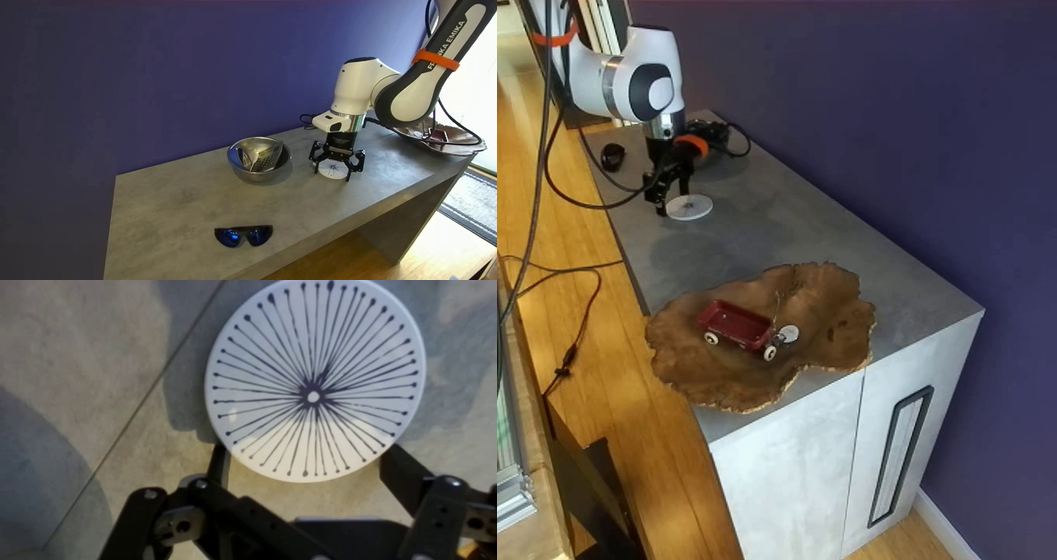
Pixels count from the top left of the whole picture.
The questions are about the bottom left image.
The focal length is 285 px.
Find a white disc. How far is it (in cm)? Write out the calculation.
Position in the image: (315, 382)
Opposite edges: (204, 381), (424, 381)
Size in pixels = 424 - 204 = 220 px
True size ≈ 10.0 cm
Distance = focal length · true size / size in pixels = 285 · 10.0 / 220 = 13.0 cm
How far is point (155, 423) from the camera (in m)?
0.15
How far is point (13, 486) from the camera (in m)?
0.17
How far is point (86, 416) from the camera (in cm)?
14.8
